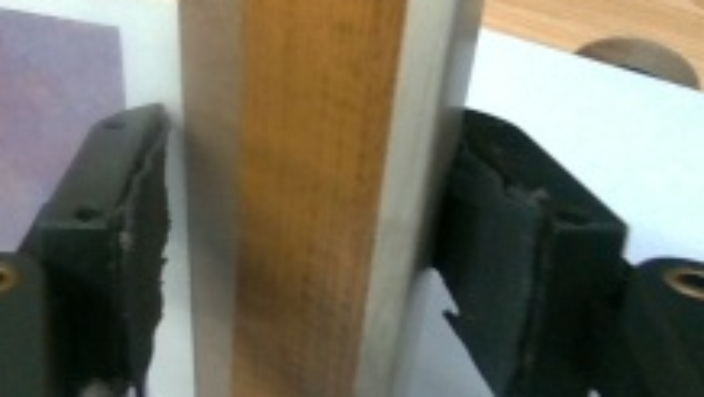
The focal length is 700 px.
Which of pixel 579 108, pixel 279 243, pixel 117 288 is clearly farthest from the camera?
pixel 579 108

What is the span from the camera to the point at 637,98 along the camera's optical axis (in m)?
0.28

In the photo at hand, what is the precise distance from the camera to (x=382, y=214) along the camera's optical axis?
3.33 inches

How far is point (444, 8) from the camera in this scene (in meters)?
0.07

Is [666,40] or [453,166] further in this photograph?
[666,40]

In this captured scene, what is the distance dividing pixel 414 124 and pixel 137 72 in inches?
1.57

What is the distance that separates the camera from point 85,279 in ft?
0.22

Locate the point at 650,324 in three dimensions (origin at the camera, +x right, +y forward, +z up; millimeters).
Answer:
(25, 68, -11)

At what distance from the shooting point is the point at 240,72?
8.6 cm

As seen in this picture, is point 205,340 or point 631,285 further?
point 205,340

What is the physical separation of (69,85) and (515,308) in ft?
0.22

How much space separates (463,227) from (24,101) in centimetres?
7.0

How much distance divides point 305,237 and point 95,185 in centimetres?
2.8

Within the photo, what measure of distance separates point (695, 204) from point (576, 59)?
7.4cm

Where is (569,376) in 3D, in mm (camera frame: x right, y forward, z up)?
(22, 81, -18)

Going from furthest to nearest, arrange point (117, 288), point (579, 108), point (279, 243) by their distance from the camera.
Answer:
1. point (579, 108)
2. point (279, 243)
3. point (117, 288)

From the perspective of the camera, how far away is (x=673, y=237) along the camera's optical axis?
24.4 centimetres

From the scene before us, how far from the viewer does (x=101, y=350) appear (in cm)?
7.0

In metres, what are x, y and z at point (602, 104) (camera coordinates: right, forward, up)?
(0.091, 0.277, 0.036)

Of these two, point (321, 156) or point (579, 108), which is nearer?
point (321, 156)

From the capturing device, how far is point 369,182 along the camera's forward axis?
83 millimetres

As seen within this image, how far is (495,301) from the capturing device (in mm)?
84

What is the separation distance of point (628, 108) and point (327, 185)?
0.22 m
